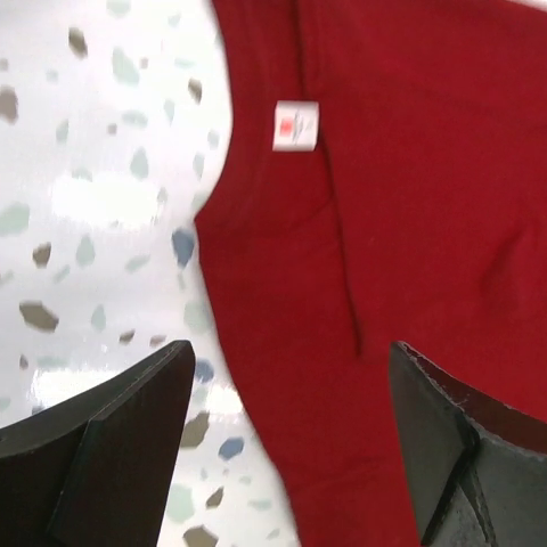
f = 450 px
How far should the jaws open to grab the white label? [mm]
26

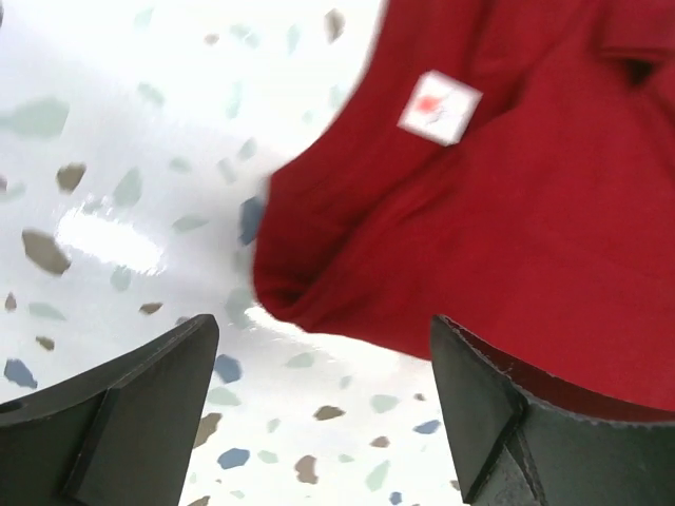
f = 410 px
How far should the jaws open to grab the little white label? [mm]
30

